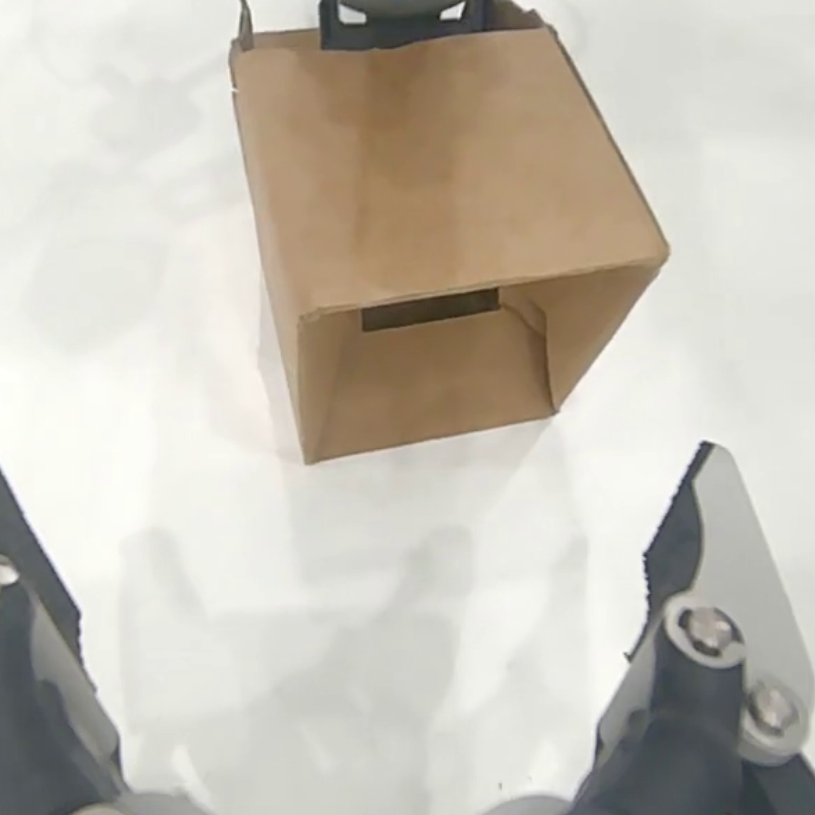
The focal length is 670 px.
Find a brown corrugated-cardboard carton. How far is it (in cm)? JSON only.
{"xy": [455, 228], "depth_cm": 14.7}
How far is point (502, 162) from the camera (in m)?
0.156
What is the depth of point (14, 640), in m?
0.076
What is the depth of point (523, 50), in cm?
17.5
